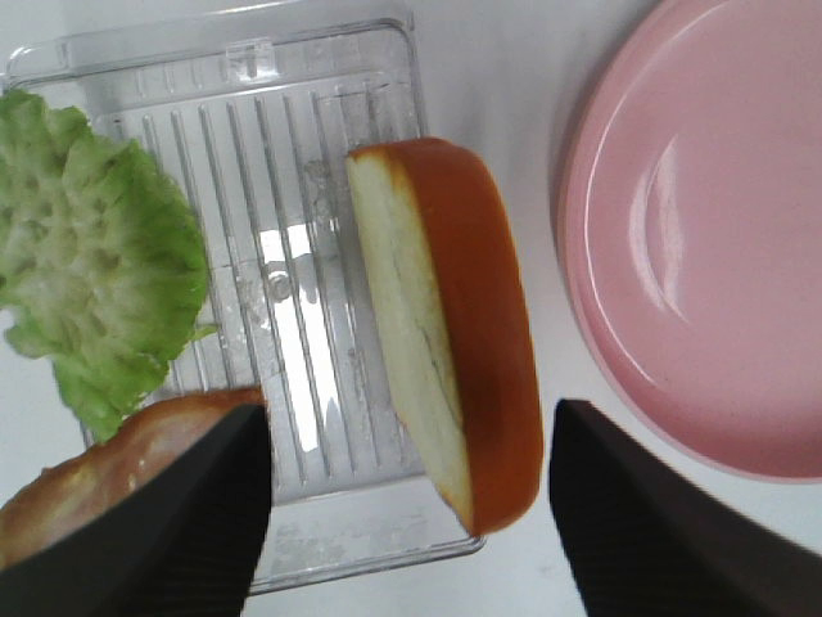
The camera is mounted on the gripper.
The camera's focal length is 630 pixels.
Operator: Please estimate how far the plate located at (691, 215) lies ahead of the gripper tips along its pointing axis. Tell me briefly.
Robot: 15.5 centimeters or so.
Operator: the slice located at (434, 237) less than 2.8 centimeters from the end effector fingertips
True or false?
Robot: false
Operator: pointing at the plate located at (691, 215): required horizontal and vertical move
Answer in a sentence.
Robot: Adjust 12.0 centimeters right and 0.3 centimeters up.
